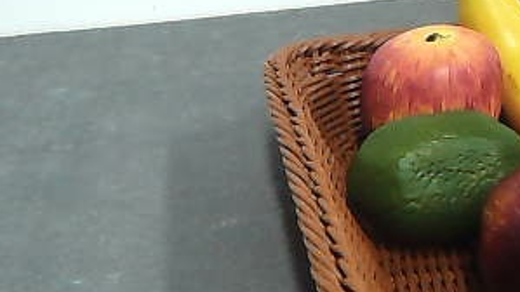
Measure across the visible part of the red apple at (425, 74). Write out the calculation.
Physical span ≈ 6.4 cm
Edge pixels: (363, 80), (501, 68)
Span in the image = √((501 − 363)² + (80 − 68)²) = 139 px
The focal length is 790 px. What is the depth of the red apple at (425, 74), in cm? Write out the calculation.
Depth = focal length × physical span / span in the image = 790 × 6.4 / 139 = 36.4 cm
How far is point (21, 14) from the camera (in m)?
0.68
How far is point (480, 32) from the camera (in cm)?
39.4
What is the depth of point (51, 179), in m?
0.45
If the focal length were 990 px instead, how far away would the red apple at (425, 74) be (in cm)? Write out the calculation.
Depth = focal length × physical span / span in the image = 990 × 6.4 / 139 = 45.6 cm
